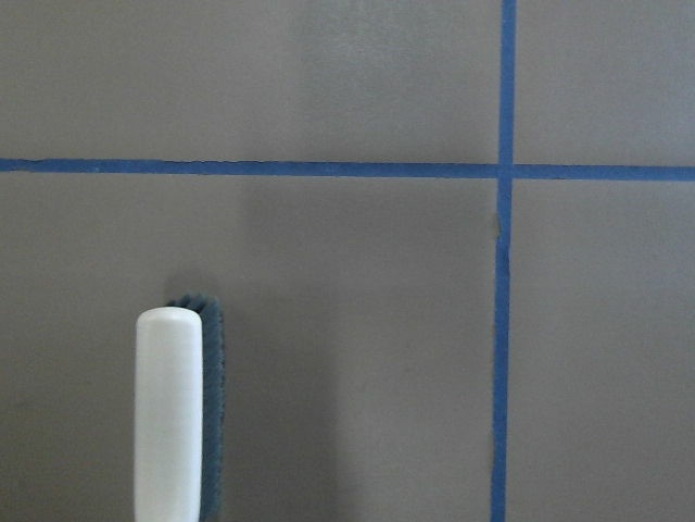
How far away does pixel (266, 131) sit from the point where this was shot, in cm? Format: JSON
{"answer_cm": 35.6}
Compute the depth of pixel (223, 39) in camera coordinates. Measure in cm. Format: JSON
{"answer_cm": 36.0}
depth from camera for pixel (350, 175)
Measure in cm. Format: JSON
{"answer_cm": 35.3}
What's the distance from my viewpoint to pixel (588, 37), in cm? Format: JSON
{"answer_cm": 35.0}
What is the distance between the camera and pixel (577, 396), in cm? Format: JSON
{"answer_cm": 34.3}
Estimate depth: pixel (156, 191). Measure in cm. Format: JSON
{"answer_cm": 35.8}
